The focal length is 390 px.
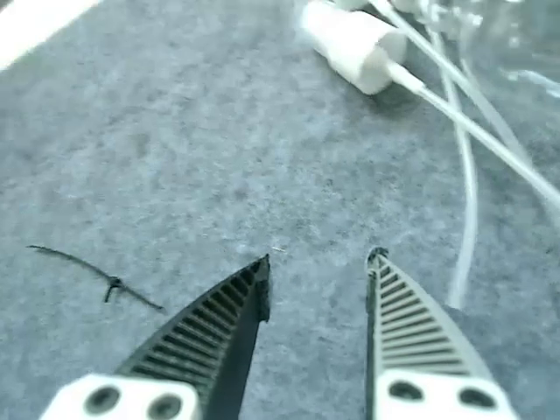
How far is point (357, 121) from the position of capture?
0.153 metres

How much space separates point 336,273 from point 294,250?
0.78 inches

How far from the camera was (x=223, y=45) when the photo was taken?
0.187 metres

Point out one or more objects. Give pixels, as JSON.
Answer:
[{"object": "black zip tie", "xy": [114, 282]}]

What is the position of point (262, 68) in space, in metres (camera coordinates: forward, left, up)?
(0.176, 0.007, 0.062)

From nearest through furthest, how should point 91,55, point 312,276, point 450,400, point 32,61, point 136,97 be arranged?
point 450,400 → point 312,276 → point 136,97 → point 91,55 → point 32,61

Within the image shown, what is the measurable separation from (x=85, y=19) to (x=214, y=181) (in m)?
0.143

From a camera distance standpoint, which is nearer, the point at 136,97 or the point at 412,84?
the point at 412,84

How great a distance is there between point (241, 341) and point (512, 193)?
0.097 meters

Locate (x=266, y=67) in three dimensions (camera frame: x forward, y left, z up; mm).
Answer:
(175, 6, 62)

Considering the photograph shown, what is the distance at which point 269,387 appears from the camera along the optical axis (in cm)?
15.9

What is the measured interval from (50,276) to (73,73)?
0.395 ft

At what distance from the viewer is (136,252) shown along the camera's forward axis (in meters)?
0.200

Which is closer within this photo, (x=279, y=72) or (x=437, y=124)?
(x=437, y=124)

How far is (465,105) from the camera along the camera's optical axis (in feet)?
0.448

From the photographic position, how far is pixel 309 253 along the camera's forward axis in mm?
157

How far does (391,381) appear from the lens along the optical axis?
0.252 feet

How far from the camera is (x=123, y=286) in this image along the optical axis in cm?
20.2
